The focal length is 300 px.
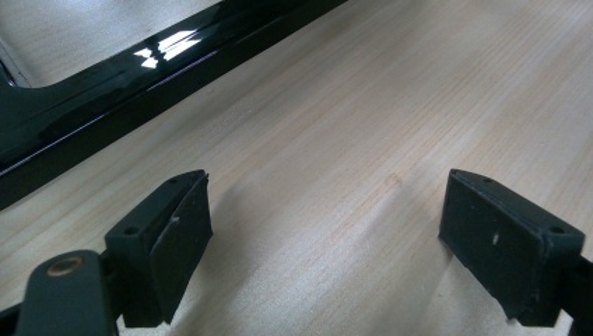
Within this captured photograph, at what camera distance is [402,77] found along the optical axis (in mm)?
136

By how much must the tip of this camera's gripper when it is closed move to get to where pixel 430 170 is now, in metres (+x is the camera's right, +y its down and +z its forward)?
(0.040, -0.007, 0.000)

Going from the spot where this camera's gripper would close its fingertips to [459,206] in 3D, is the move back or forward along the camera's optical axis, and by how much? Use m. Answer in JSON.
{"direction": "back", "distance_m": 0.033}

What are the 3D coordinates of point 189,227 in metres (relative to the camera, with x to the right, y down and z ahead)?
(-0.027, 0.015, 0.077)

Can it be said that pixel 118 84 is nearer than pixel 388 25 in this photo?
Yes

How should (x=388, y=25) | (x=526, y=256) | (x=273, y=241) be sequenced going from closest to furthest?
(x=526, y=256) → (x=273, y=241) → (x=388, y=25)

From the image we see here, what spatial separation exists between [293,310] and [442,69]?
122 mm

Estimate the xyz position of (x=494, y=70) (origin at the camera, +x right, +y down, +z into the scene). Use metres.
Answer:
(0.091, -0.045, 0.139)

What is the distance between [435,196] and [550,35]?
117 mm

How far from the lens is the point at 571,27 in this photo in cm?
15.4

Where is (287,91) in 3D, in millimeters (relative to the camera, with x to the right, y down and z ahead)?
(-4, -33, 131)

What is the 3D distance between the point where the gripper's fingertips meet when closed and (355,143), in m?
0.023

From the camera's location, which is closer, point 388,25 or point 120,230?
point 120,230

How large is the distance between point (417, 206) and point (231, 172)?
68mm

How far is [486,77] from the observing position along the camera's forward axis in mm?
137

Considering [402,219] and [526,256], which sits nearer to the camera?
[526,256]

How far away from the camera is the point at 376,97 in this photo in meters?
0.130

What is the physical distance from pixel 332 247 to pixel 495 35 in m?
0.137

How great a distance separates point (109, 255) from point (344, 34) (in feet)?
0.450

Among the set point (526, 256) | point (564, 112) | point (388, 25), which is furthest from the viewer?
point (388, 25)

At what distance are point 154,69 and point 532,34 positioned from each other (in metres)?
0.180

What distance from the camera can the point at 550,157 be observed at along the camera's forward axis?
4.61 inches

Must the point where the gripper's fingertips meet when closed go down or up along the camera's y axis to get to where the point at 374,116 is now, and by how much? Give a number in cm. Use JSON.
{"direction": "up", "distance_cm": 2.9}

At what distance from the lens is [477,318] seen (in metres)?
0.090

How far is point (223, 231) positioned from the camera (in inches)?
4.02

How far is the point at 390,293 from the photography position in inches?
3.66

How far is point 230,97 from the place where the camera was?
130 mm
